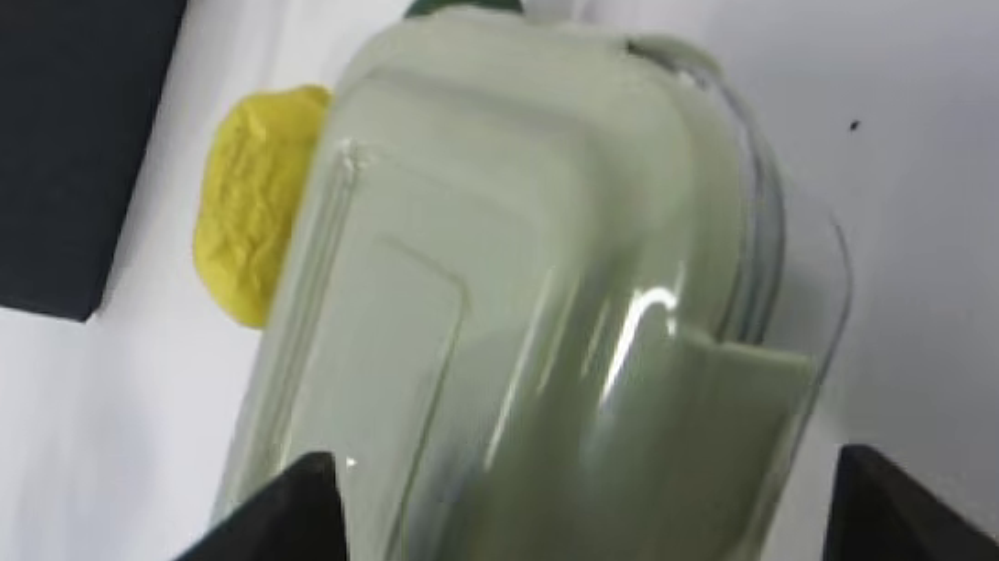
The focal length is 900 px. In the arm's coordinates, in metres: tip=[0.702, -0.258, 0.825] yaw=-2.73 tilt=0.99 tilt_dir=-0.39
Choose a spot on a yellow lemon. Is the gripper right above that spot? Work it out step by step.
Yellow lemon: pixel (264, 143)
Spot straight below the gripper: (580, 511)
Offset right in the image ~ -0.124 m
Offset up in the image ~ 0.096 m
Image right, in the arm's axes = (cos(yaw), sin(yaw)) = (cos(-2.73), sin(-2.73)) = (-0.916, -0.400)
Image up, in the arm's axes = (-sin(yaw), cos(yaw)) = (0.400, -0.916)
Move = offset right * image right + offset up * image up = -0.124 * (-0.916, -0.400) + 0.096 * (0.400, -0.916) = (0.152, -0.038) m
Goal = tip + move = (0.702, -0.258) + (0.152, -0.038) = (0.854, -0.296) m
Length of the move = sqrt(0.152**2 + (-0.038)**2) = 0.157 m
Lined up (within 0.02 m)? 0.157 >= 0.02, so no
